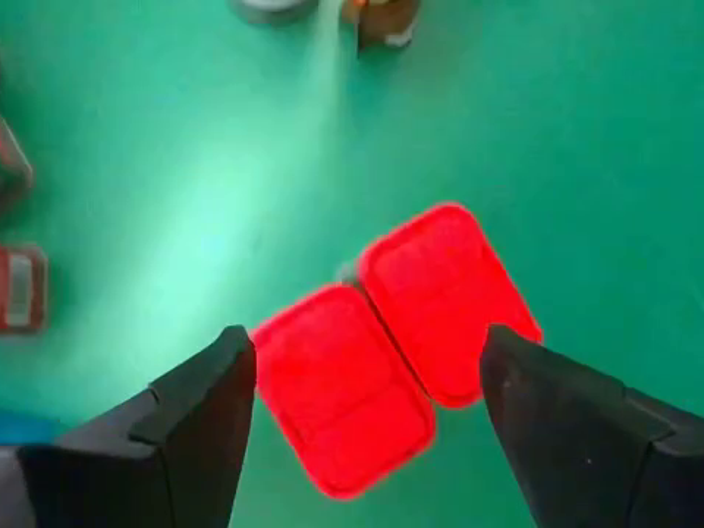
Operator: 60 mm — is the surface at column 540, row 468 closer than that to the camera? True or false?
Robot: False.
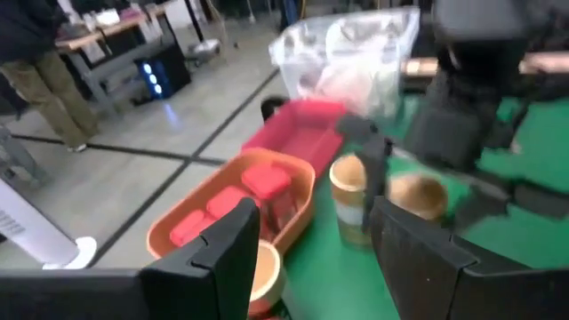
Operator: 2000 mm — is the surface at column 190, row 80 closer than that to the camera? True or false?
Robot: False.
